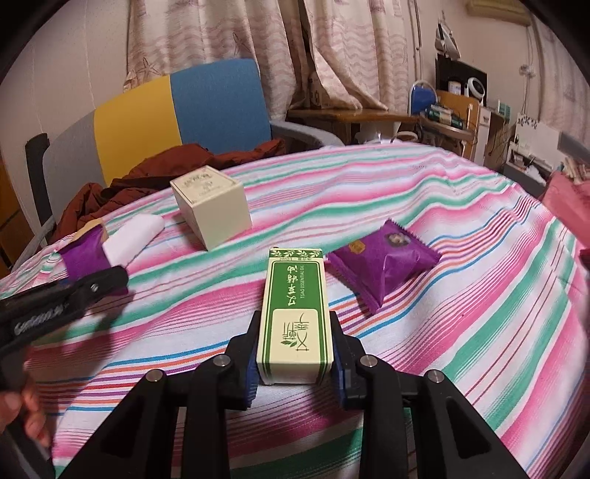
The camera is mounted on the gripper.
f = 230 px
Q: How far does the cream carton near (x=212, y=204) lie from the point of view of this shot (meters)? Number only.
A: 0.18
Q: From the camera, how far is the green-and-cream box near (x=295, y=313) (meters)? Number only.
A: 0.10
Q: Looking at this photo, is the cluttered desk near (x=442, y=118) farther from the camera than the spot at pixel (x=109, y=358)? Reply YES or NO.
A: YES
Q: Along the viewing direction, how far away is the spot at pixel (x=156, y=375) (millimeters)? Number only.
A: 63
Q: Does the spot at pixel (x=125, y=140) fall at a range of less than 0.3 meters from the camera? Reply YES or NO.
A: NO
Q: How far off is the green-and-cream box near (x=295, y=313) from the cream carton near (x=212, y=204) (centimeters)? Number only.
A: 13
